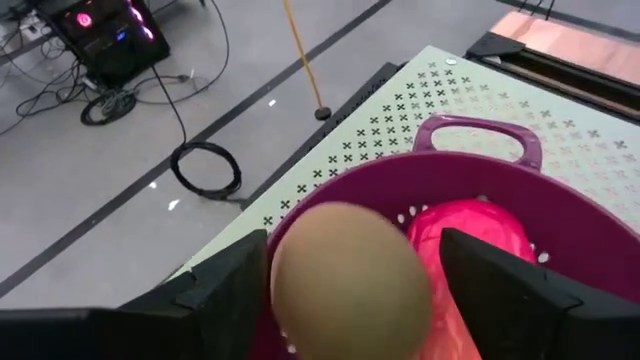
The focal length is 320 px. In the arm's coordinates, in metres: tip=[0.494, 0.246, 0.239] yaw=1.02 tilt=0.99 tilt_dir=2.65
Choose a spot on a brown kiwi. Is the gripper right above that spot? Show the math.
Brown kiwi: at (344, 280)
Going straight down, the gripper lands at: (352, 239)
Gap right in the picture ≈ -0.003 m
Gap up in the picture ≈ -0.015 m
Picture right, in the arm's axes = (cos(yaw), sin(yaw)) = (cos(1.02), sin(1.02)) = (0.523, 0.852)
Picture up, in the arm's axes = (-sin(yaw), cos(yaw)) = (-0.852, 0.523)
Move = gap right · picture right + gap up · picture up = -0.003 · (0.523, 0.852) + (-0.015) · (-0.852, 0.523) = (0.011, -0.010) m
New position = tip + move = (0.494, 0.246) + (0.011, -0.010) = (0.505, 0.236) m
Length of the move = √(0.011² + (-0.010)²) = 0.015 m
Lined up (within 0.02 m)? 0.015 < 0.02, so yes
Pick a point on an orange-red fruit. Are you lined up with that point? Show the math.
Orange-red fruit: at (488, 222)
Going straight down, the gripper lands at: (352, 239)
Gap right in the picture ≈ 0.054 m
Gap up in the picture ≈ 0.013 m
Picture right, in the arm's axes = (cos(yaw), sin(yaw)) = (cos(1.02), sin(1.02)) = (0.523, 0.852)
Picture up, in the arm's axes = (-sin(yaw), cos(yaw)) = (-0.852, 0.523)
Move = gap right · picture right + gap up · picture up = 0.054 · (0.523, 0.852) + 0.013 · (-0.852, 0.523) = (0.017, 0.053) m
New position = tip + move = (0.494, 0.246) + (0.017, 0.053) = (0.511, 0.299) m
Length of the move = √(0.017² + 0.053²) = 0.056 m
Lined up (within 0.02 m)? 0.056 ≥ 0.02, so no
